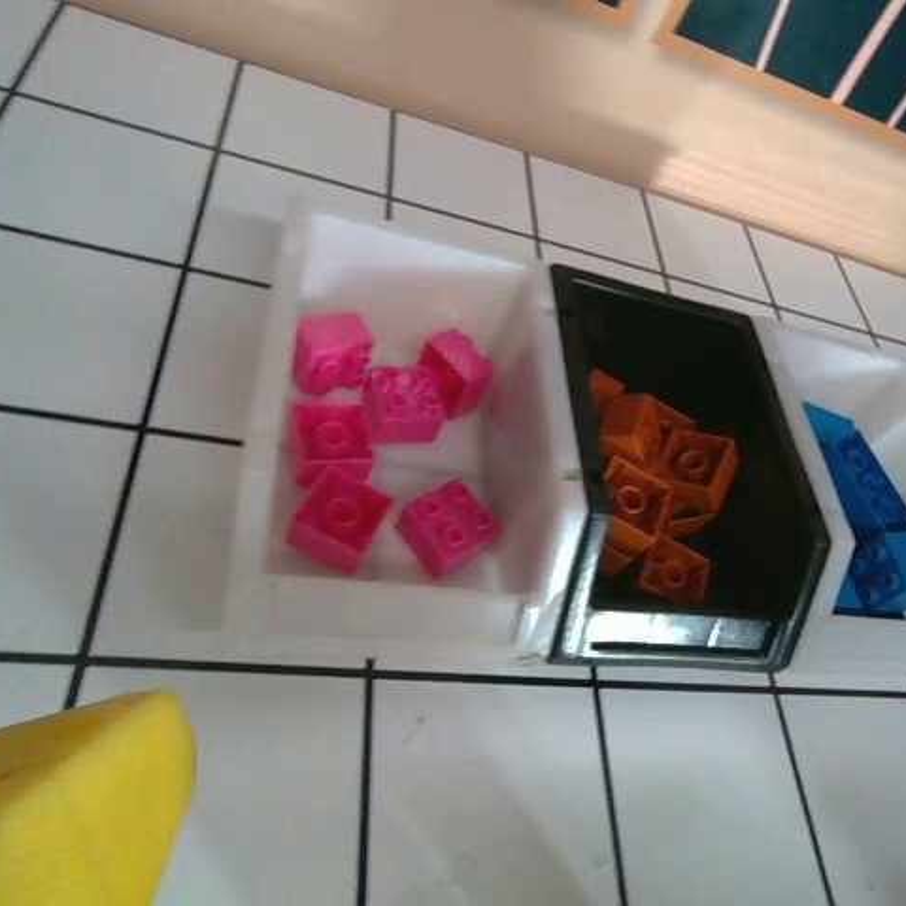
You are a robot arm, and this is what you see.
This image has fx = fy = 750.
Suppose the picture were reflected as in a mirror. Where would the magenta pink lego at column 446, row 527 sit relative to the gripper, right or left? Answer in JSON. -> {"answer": "right"}
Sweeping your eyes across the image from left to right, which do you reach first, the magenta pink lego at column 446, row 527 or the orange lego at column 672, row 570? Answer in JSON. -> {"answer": "the magenta pink lego"}
